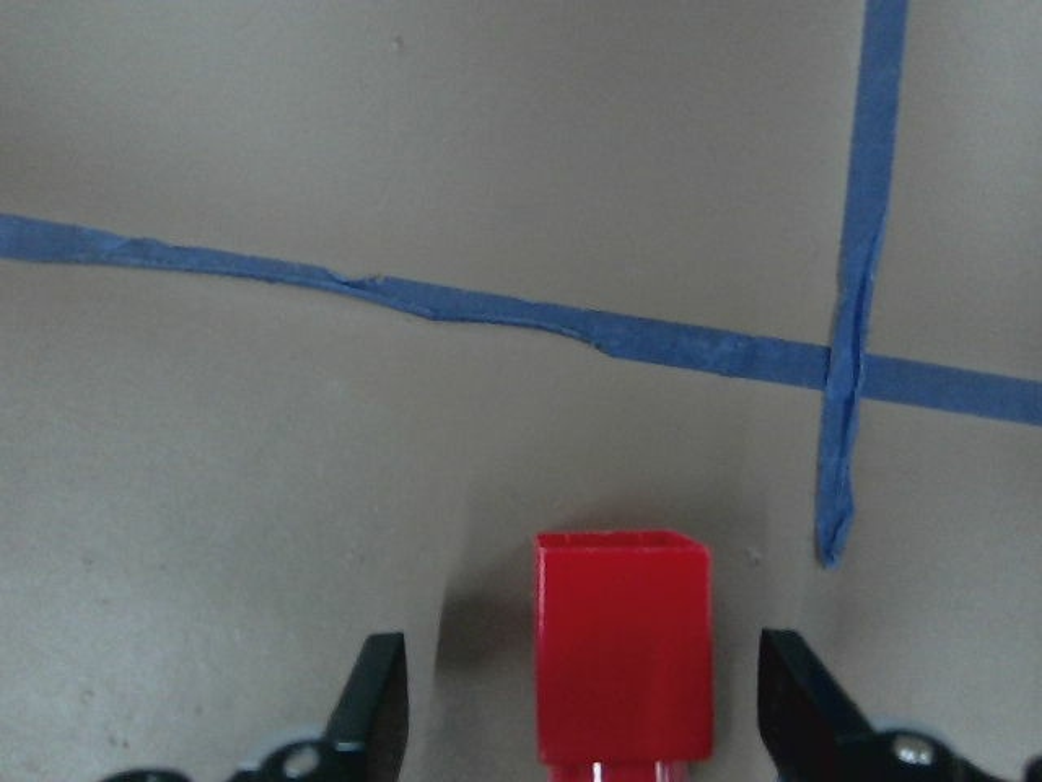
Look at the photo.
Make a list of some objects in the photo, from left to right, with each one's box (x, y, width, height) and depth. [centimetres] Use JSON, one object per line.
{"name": "blue tape", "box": [0, 213, 1042, 212], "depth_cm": 16.9}
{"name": "red block", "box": [536, 531, 177, 251], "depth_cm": 13.4}
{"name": "blue tape", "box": [816, 0, 91, 567], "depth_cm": 17.3}

